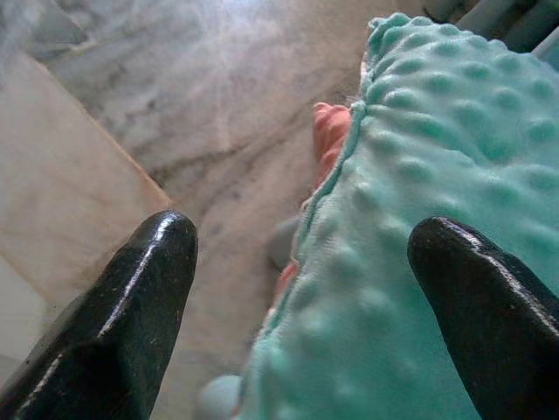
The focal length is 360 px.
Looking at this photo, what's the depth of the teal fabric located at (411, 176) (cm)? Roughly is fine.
13 centimeters.
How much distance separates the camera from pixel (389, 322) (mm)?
106 millimeters.
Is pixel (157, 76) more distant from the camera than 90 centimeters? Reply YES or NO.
NO.
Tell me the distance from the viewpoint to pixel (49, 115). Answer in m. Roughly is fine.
0.57 meters.
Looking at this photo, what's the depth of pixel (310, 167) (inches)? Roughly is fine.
27 inches.
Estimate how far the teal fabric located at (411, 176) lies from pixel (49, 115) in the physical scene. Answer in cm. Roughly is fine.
63 centimeters.
